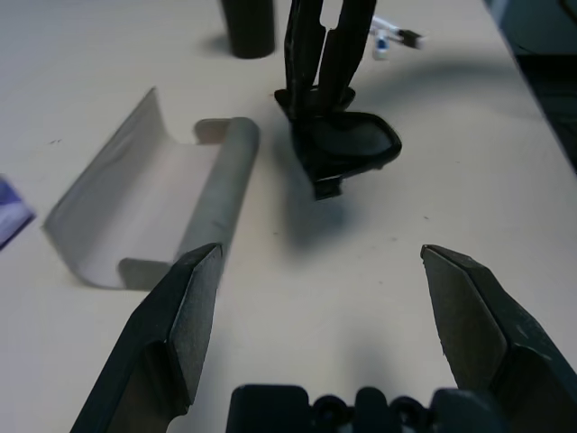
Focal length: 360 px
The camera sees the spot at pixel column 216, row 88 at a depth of 377 millimeters.
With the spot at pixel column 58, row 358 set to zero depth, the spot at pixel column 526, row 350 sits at -105 millimeters.
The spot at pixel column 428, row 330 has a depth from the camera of 169 millimeters.
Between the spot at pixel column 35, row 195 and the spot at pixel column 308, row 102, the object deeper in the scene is the spot at pixel column 35, row 195.
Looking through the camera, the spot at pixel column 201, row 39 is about 489 millimeters away.
